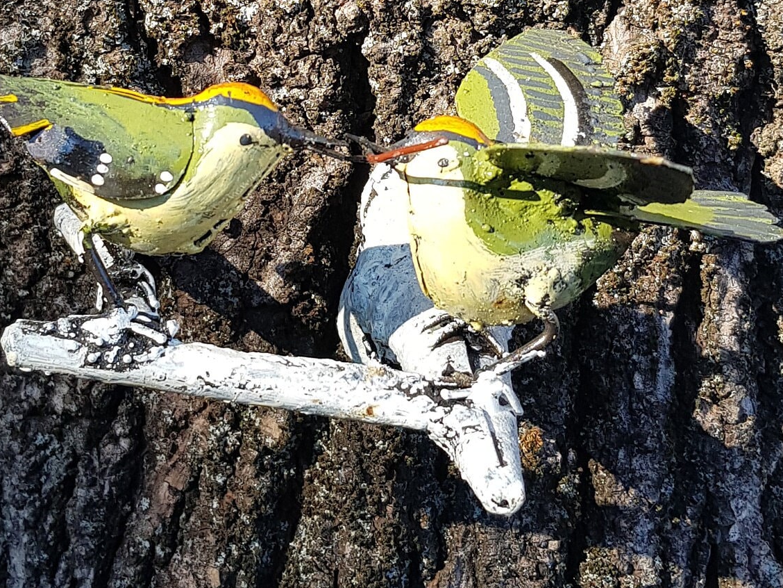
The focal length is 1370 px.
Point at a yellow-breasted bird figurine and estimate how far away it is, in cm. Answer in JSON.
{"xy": [124, 151], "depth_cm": 34.4}
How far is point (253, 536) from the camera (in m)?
0.43
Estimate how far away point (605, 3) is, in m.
0.42
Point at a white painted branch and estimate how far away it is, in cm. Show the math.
Location: (293, 388)
Edge pixels: (5, 330), (514, 438)
Size in pixels = √((514 - 5)² + (438 - 330)²) = 520 px
True size ≈ 14.0 cm
Distance from the camera = focal length · true size / size in pixels = 1370 · 14.0 / 520 = 36.9 cm
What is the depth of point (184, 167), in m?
0.35
